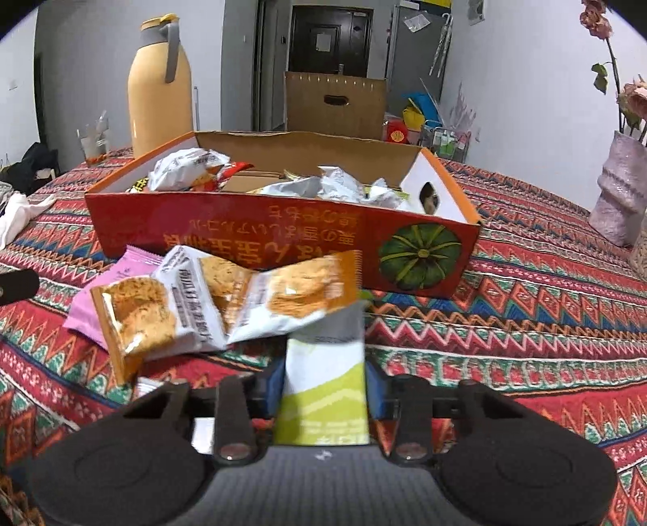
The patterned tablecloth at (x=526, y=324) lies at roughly 21cm from the camera.
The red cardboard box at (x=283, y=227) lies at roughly 20cm from the camera.
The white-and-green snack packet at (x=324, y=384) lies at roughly 13cm from the camera.
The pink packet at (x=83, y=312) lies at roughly 16cm from the camera.
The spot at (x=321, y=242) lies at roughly 20cm from the camera.
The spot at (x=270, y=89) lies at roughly 336cm from the camera.
